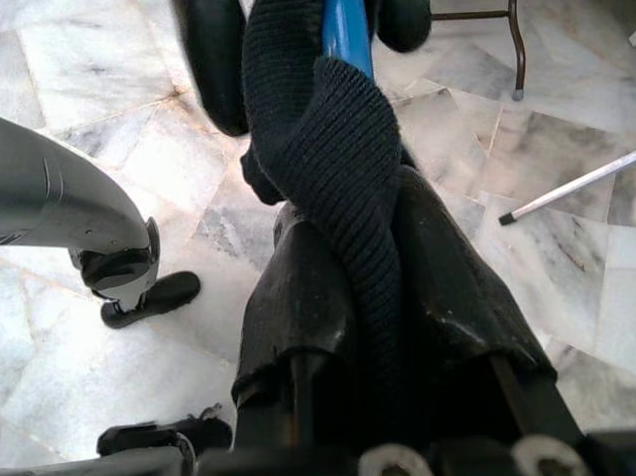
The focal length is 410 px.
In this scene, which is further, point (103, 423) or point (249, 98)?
point (103, 423)

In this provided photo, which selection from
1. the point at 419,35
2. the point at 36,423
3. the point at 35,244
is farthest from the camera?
the point at 36,423

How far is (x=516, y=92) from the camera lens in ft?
3.718

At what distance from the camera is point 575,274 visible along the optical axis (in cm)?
97.2

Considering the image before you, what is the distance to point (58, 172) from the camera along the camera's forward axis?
1.054 feet

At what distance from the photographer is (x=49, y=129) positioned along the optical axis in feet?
3.123

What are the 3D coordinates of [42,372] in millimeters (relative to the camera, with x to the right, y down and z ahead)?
(-524, 257, 768)

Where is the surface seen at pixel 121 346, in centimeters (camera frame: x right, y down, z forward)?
(-38.7, 21.4, 79.5)

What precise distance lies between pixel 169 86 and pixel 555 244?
105.0 centimetres

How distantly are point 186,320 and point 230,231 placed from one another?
210 millimetres

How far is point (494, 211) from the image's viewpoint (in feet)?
3.307

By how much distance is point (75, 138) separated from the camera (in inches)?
37.34

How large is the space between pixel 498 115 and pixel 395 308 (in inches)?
48.30

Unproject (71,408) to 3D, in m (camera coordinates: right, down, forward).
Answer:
(-0.460, 0.317, 0.752)

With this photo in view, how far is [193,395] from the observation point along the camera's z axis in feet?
2.547

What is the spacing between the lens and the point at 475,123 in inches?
43.48

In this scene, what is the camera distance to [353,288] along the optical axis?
0.058m

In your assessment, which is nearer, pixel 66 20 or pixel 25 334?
pixel 25 334

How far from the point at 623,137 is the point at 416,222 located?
140.9cm

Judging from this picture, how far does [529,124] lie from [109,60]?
1147 millimetres

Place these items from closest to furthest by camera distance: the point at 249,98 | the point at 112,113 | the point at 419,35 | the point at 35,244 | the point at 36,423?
the point at 249,98, the point at 419,35, the point at 35,244, the point at 36,423, the point at 112,113

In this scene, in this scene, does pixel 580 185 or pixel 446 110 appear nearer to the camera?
pixel 580 185

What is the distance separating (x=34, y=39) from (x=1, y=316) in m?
0.725
